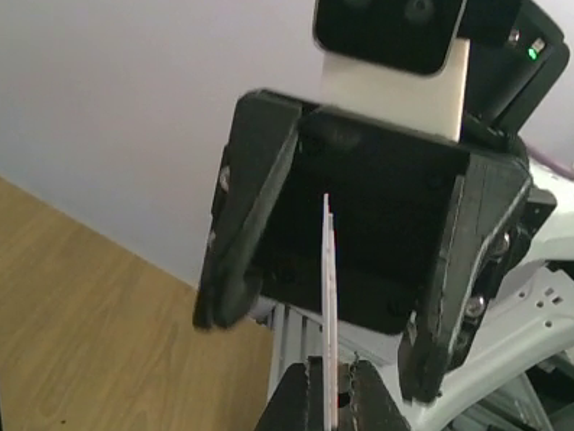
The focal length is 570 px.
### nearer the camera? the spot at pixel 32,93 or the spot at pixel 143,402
spot at pixel 143,402

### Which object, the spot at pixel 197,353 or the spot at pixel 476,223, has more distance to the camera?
spot at pixel 197,353

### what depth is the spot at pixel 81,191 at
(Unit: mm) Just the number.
724

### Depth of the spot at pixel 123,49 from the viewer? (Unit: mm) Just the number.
654

